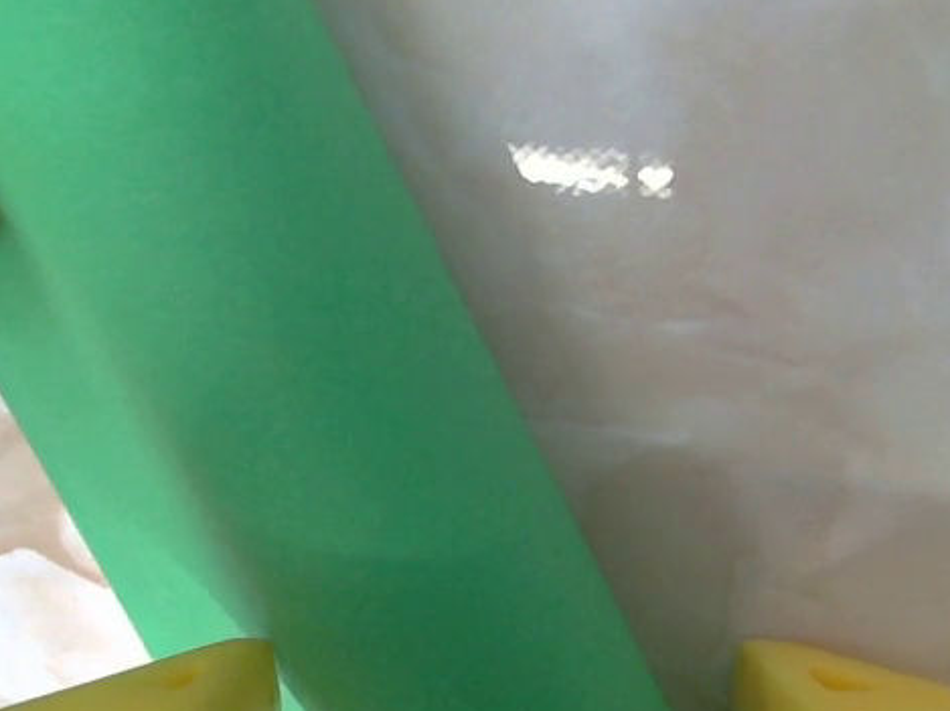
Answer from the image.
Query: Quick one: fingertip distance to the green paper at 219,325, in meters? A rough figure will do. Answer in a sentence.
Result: Distance from the claw tips to the green paper at 219,325 is estimated at 0.05m.
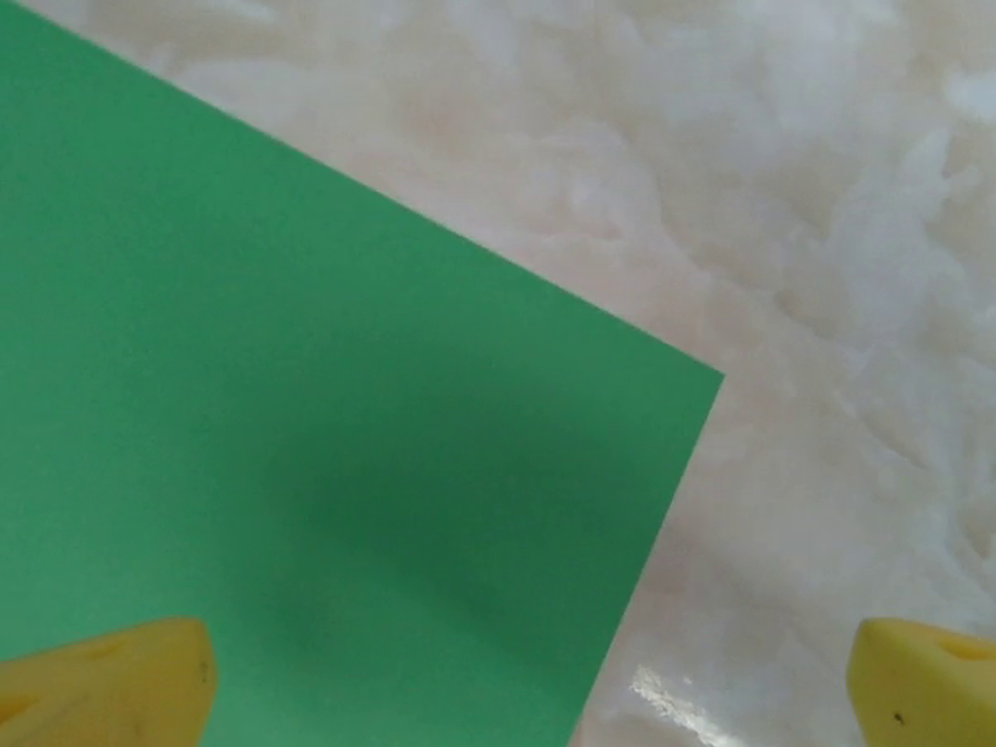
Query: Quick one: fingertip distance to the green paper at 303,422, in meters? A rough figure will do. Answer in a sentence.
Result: Distance from the claw tips to the green paper at 303,422 is estimated at 0.08m.
